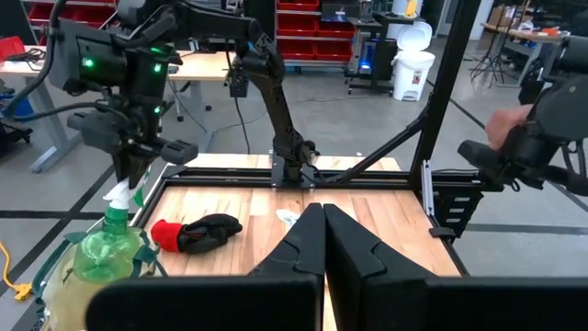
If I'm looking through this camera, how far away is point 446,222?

It's 94.7 cm away.

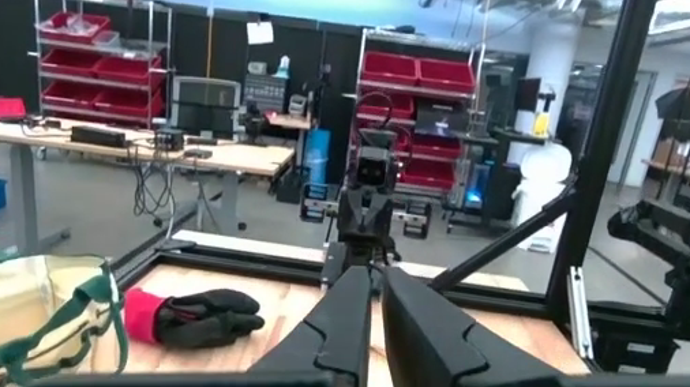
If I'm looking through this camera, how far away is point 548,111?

It's 405.4 cm away.

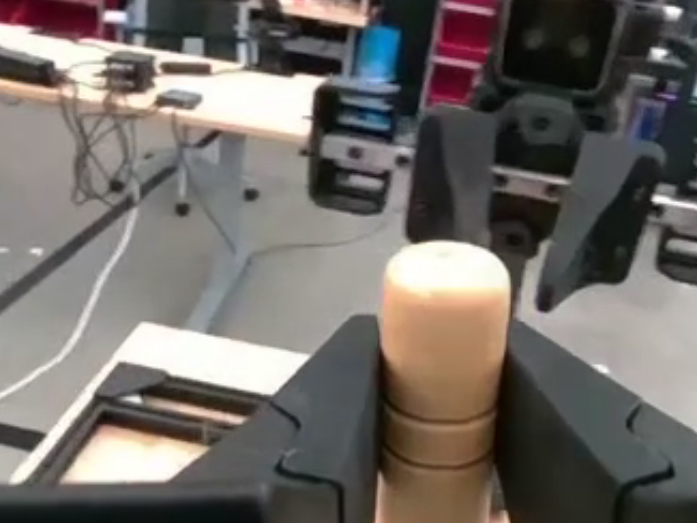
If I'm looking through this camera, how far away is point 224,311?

It's 253.3 cm away.

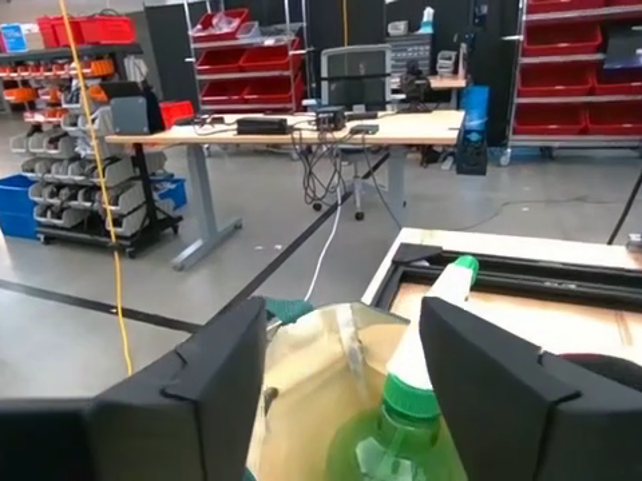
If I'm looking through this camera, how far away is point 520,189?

It's 350.9 cm away.

